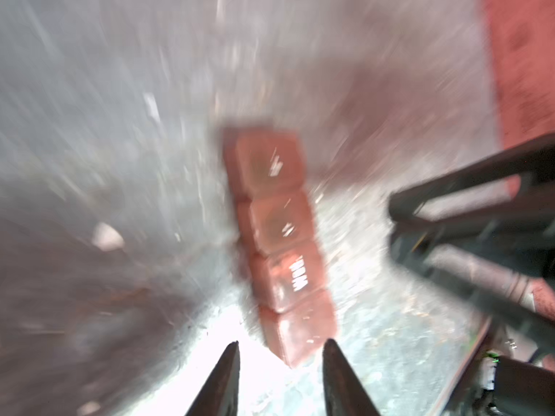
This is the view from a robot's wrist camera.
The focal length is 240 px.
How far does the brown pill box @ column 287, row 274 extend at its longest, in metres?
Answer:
Approx. 0.041 m
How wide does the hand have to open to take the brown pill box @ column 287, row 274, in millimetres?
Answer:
Approx. 27 mm
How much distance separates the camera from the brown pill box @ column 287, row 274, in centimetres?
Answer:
Approx. 12.8 cm
